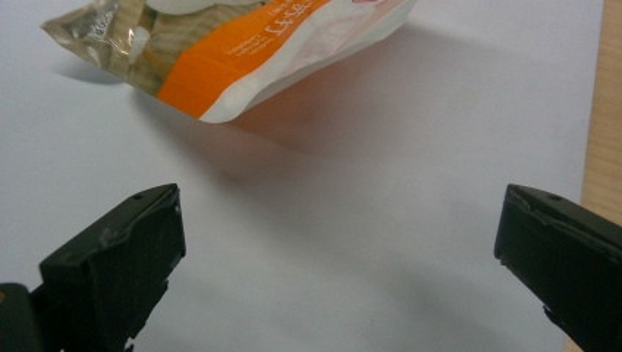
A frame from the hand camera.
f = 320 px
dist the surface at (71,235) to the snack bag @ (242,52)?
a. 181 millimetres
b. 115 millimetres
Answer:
b
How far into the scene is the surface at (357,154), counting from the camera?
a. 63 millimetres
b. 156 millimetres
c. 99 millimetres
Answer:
b
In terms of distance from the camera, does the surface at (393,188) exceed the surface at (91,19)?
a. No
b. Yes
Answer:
a
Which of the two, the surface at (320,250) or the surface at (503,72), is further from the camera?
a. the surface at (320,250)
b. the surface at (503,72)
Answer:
b
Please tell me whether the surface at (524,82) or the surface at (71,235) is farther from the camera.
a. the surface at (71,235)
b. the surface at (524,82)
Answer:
b
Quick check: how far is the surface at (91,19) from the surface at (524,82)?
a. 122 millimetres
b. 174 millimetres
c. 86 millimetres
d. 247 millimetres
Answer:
d
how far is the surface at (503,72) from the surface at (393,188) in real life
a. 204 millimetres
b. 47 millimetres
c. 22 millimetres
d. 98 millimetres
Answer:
d
